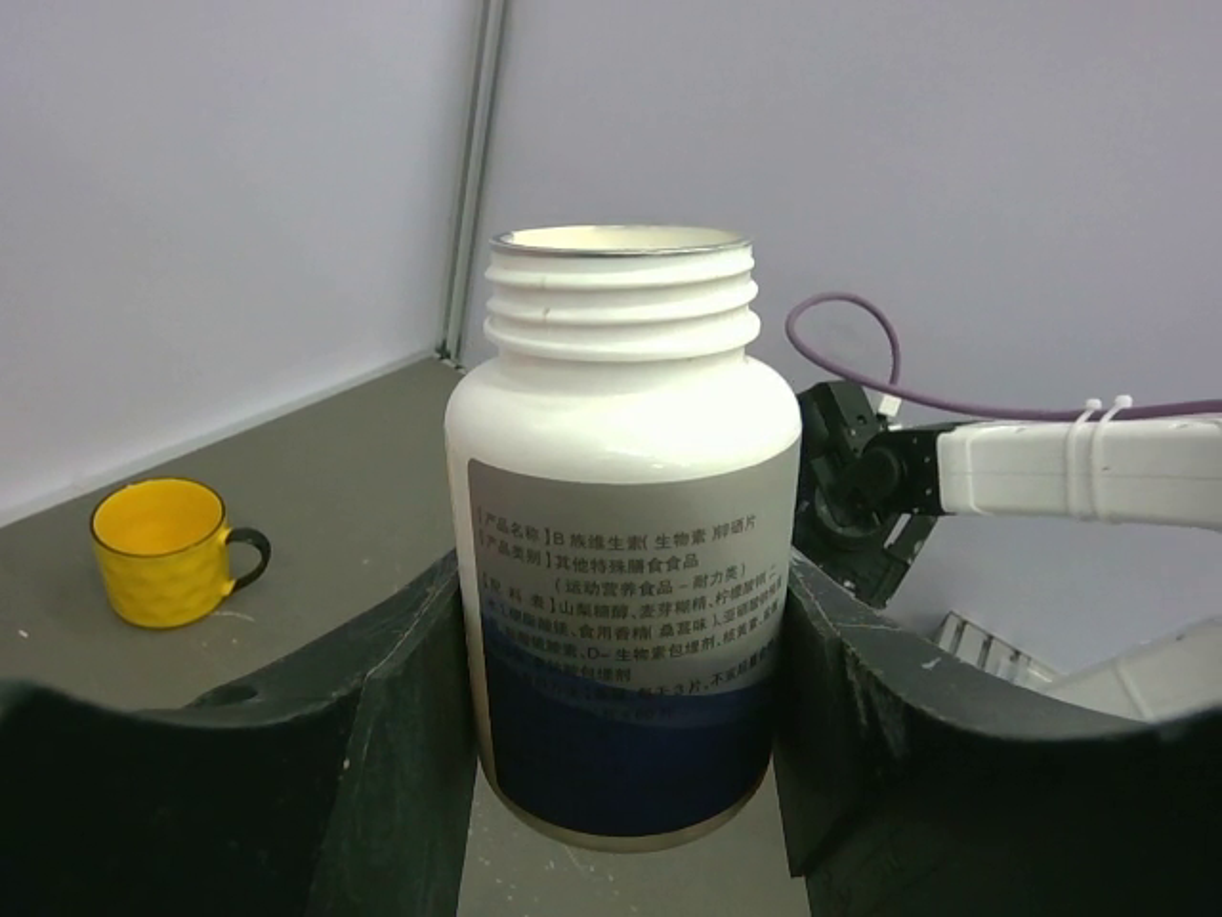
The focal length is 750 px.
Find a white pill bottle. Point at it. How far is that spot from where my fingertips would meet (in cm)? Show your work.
Where the fingertips would meet: pixel (625, 555), depth ≈ 14.9 cm
White pill bottle: pixel (621, 447), depth ≈ 8.7 cm
Forward = object depth - fingertip depth = 8.7 - 14.9 = -6.2 cm
Right of the fingertips ≈ -0.1 cm
Down from the fingertips ≈ -2.0 cm
Distance = √(forward² + right² + down²) = √((-6.2)² + (-0.1)² + (-2.0)²) = 6.5 cm
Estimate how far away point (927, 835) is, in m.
0.066
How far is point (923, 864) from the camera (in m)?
0.068
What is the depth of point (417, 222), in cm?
89.9
